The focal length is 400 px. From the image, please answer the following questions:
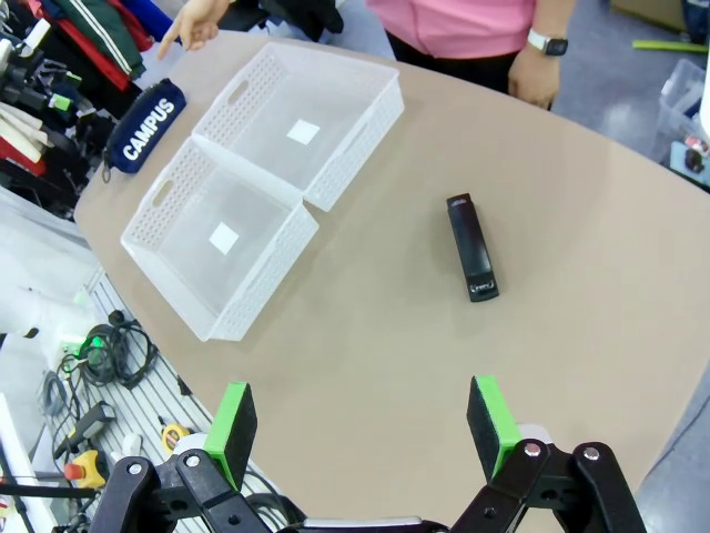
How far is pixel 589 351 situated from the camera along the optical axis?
0.37 metres

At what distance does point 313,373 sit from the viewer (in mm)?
478

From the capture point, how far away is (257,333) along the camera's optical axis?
1.725ft

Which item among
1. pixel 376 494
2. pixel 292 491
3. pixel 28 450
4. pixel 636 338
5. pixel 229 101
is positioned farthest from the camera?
pixel 28 450

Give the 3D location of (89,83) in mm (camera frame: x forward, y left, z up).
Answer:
(1422, 1223, 875)

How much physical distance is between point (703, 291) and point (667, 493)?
1.08 metres

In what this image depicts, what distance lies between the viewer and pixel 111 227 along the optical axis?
745 millimetres

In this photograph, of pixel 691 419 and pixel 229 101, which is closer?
pixel 229 101

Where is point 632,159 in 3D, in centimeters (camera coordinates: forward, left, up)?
(40.6, -34.6, 14.3)

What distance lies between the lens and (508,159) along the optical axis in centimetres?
47.0

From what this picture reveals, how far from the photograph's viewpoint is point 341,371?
467 mm

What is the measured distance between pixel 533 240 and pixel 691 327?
21.6 cm

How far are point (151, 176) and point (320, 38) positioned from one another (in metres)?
1.70

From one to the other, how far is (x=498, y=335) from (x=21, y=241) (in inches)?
80.86

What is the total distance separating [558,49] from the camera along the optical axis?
0.45m

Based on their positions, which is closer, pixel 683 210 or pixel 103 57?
pixel 683 210

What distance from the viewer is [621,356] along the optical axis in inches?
13.97

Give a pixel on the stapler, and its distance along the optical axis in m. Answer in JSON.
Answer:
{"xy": [473, 247], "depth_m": 0.411}
